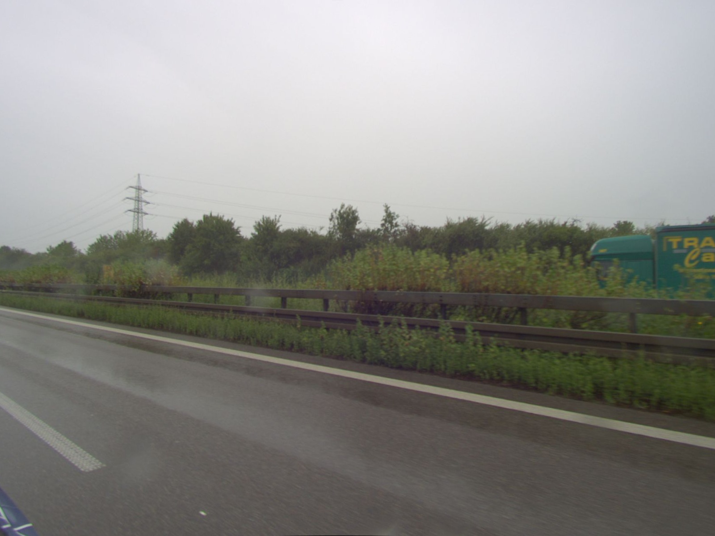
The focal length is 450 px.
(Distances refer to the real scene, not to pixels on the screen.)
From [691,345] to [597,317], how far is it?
1.18m

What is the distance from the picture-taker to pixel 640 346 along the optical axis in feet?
17.6

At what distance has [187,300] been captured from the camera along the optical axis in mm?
12909

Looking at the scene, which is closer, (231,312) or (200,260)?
(231,312)

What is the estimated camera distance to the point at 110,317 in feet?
46.3

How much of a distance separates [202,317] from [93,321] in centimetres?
569

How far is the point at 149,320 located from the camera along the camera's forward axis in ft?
41.6

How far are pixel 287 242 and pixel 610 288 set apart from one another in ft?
142

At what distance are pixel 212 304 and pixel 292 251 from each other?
36400 millimetres

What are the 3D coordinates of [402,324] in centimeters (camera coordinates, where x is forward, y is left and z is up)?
(751, -74, -92)

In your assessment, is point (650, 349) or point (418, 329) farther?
point (418, 329)

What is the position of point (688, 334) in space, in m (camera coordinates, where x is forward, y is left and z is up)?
(5.45, -3.93, -0.77)

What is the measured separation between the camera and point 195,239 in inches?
2537

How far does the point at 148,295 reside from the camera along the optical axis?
14.1 metres

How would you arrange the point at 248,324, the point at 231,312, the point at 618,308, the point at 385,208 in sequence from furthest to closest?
the point at 385,208
the point at 231,312
the point at 248,324
the point at 618,308

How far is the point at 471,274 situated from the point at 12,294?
25043mm

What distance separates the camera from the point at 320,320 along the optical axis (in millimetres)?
8726

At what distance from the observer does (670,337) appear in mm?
5210

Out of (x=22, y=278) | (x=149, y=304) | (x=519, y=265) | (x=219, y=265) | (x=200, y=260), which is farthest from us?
(x=200, y=260)

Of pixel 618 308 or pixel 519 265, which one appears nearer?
pixel 618 308

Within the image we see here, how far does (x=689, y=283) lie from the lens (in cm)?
560

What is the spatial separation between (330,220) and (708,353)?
4111cm

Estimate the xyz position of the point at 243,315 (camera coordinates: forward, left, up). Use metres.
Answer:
(9.89, 2.55, -1.03)
